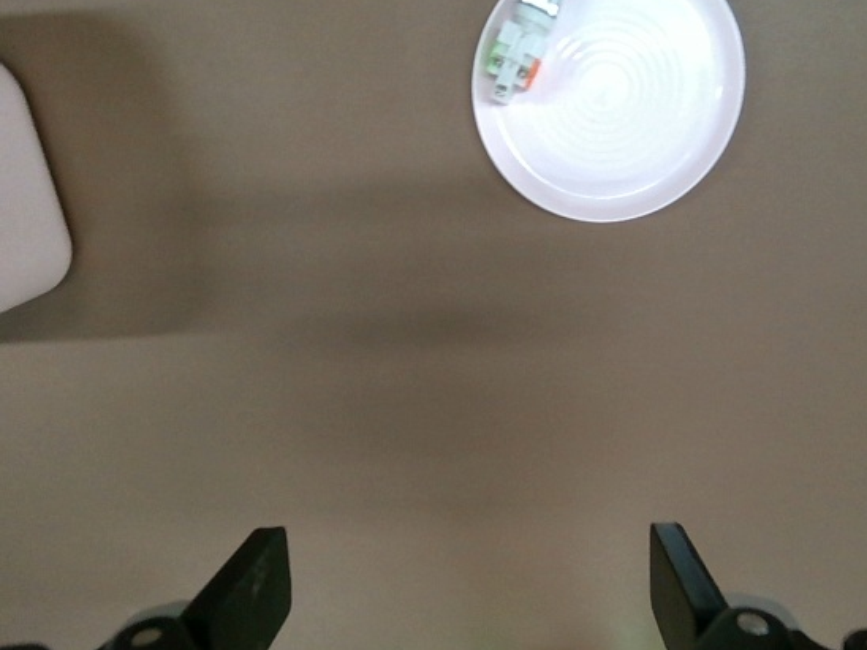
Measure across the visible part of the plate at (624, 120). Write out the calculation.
Physical size ≈ 18.6 cm
Opposite edges: (472, 80), (744, 80)
Apparent size = 744 − 472 = 272 px
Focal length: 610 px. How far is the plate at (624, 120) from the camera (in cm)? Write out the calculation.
Depth = focal length × physical size / apparent size = 610 × 18.6 / 272 = 41.7 cm
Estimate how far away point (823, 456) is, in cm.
51.2
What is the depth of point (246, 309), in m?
0.517
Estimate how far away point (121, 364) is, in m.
0.545
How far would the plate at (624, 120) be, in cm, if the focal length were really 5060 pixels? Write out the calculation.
Depth = focal length × physical size / apparent size = 5060 × 18.6 / 272 = 346.0 cm
